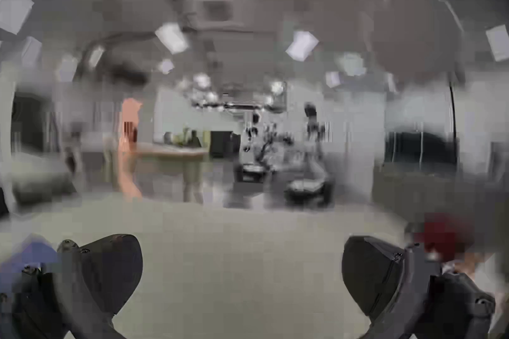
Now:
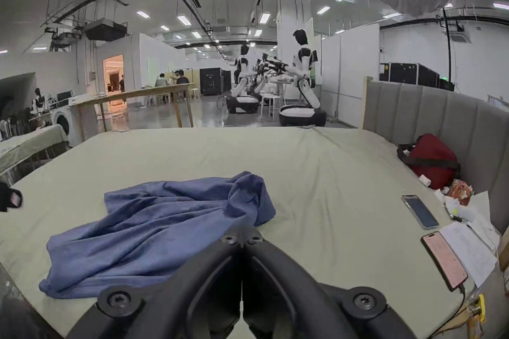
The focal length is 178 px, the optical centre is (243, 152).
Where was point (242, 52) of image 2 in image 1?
[253, 119]
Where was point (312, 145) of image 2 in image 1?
[316, 237]
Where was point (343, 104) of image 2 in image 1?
[351, 171]
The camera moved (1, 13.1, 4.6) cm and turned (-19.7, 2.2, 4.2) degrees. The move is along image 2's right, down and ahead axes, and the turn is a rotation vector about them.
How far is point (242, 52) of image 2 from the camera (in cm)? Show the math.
Match in image 1: (253, 119)
Lens distortion: too large to triangulate
Depth by eye ~ 348.1 cm
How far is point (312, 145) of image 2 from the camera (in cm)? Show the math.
Match in image 1: (316, 237)
Lens distortion: too large to triangulate
Depth by eye ~ 77.0 cm
